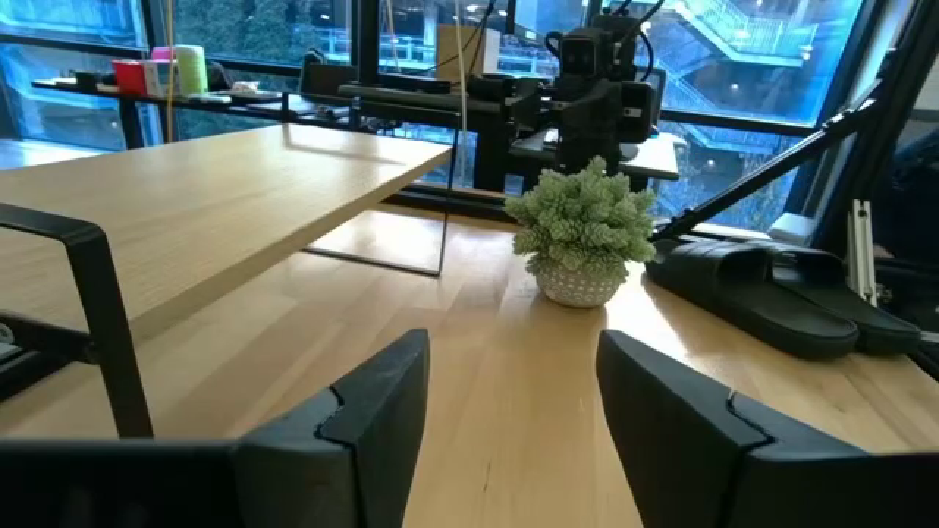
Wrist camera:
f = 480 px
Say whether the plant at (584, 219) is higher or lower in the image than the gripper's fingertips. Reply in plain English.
In the image, the plant at (584, 219) appears higher than the gripper's fingertips.

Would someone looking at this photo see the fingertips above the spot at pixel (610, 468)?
Yes.

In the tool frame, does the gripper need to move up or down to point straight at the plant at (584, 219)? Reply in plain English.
For pointing at the plant at (584, 219), the required vertical shift in the end effector's frame is down.

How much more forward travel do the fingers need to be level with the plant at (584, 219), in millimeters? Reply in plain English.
Only counting the approach direction, the plant at (584, 219) is forward of the fingertip plane by 347 mm.

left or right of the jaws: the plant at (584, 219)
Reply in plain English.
In this image, the plant at (584, 219) sits on the gripper's right.

